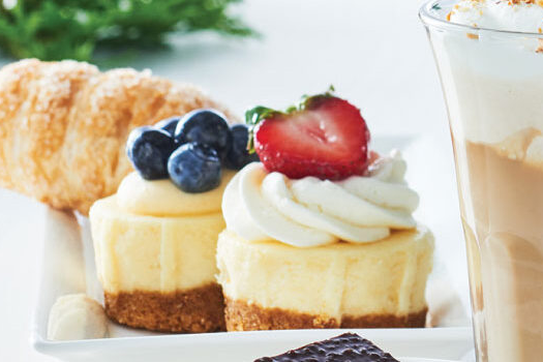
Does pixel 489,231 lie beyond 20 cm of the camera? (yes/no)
Yes
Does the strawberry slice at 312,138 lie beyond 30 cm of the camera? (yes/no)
Yes
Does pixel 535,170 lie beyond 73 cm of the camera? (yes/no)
No
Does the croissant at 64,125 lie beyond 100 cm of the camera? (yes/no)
No
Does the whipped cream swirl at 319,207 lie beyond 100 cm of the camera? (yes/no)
No
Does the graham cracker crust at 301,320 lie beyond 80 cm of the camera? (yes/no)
No
